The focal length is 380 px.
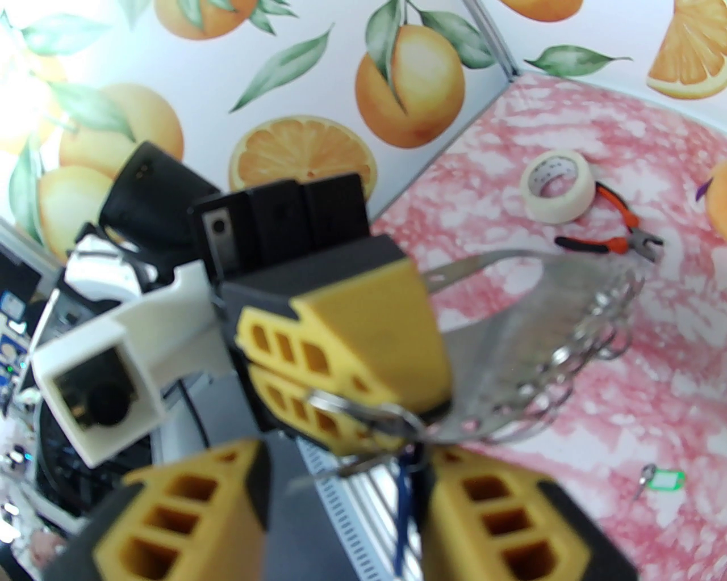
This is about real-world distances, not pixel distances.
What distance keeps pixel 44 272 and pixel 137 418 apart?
0.706m

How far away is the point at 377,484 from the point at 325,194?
16.78 inches

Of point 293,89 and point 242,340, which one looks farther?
point 293,89

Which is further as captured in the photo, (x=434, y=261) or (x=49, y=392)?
(x=434, y=261)

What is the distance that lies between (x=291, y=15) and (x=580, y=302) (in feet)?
2.218

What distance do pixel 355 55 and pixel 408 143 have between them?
229 millimetres

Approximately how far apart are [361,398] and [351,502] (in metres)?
0.451

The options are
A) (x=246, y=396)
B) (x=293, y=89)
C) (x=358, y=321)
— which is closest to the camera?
(x=358, y=321)

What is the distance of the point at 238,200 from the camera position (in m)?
0.136

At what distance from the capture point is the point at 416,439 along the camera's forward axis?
0.078 meters

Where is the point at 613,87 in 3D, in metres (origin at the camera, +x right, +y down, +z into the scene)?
(0.531, -0.365, 0.509)

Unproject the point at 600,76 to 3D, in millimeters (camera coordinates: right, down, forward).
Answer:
(509, -389, 520)

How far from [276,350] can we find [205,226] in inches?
2.35

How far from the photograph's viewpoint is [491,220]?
0.550 meters

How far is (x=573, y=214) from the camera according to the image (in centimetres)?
43.4

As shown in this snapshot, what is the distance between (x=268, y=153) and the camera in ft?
2.225

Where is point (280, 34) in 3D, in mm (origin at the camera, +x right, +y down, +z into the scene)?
(-107, -429, 569)

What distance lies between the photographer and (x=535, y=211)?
0.470 metres

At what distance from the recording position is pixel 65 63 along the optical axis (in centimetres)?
43.3

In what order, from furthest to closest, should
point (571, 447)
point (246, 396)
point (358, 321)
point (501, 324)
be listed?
point (571, 447)
point (246, 396)
point (501, 324)
point (358, 321)

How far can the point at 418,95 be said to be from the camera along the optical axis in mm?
724

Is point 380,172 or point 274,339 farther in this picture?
point 380,172

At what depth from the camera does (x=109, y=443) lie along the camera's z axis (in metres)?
0.102
